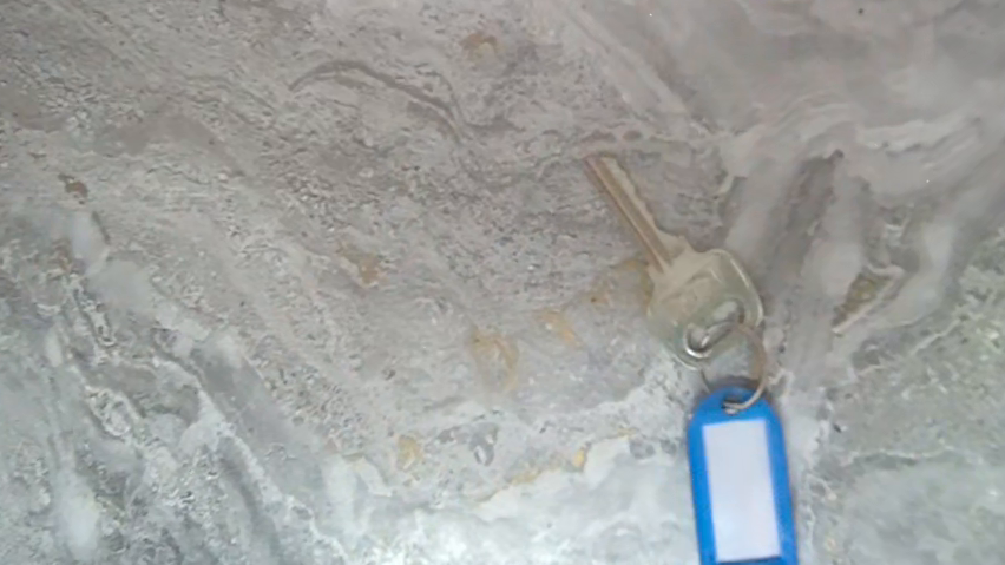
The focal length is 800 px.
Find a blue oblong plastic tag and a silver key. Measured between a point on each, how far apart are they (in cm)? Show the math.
Blue oblong plastic tag: at (737, 454), depth ≈ 18.2 cm
Silver key: at (705, 307), depth ≈ 18.6 cm
Difference across the image ≈ 3.2 cm
Depth difference = 18.6 − 18.2 = 0.4 cm
Distance = √(difference across the image² + depth difference²) = √(3.2² + 0.4²) = 3.2 cm
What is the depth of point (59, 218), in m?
0.24
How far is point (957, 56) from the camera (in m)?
0.17
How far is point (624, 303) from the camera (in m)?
0.19
